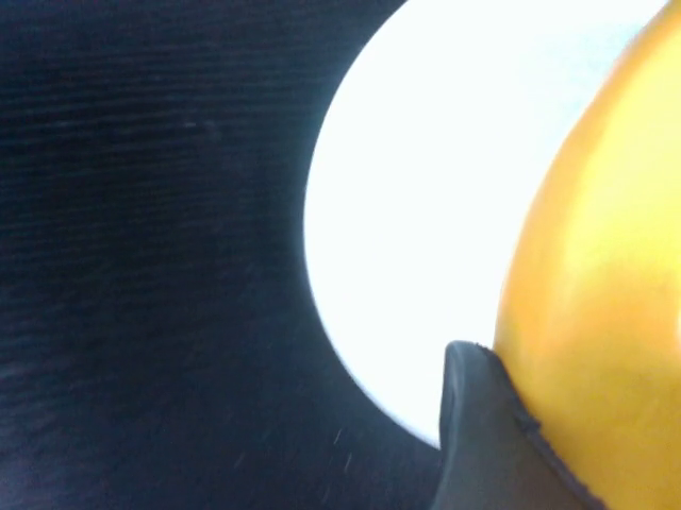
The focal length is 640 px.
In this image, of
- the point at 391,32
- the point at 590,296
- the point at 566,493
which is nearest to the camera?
the point at 566,493

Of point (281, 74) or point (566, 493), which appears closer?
point (566, 493)

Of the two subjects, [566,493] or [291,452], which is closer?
[566,493]

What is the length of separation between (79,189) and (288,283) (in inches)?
3.12

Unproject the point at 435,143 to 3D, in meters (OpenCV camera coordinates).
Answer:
(0.034, -0.043, 0.219)

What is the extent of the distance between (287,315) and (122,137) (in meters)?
0.09

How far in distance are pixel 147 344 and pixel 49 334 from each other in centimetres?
3.4

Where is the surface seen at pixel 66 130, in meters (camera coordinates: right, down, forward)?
(-0.091, -0.047, 0.220)

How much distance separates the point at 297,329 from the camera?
0.792ft

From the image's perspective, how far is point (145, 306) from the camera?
0.765ft

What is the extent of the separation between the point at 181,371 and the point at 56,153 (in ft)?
0.29

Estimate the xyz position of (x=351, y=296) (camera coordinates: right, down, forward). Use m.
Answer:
(0.005, 0.010, 0.224)

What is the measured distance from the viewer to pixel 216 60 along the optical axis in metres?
0.22

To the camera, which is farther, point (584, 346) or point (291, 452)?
point (291, 452)

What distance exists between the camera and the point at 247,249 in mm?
234

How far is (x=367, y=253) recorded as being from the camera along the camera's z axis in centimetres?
22.2

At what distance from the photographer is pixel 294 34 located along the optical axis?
0.734ft

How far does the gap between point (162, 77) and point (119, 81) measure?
14 millimetres

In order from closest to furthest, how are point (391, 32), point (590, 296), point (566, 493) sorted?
point (566, 493)
point (590, 296)
point (391, 32)

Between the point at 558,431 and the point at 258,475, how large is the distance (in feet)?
0.60

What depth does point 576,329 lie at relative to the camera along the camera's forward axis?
0.286ft

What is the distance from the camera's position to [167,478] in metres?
0.25

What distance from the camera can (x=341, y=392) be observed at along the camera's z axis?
0.813 feet
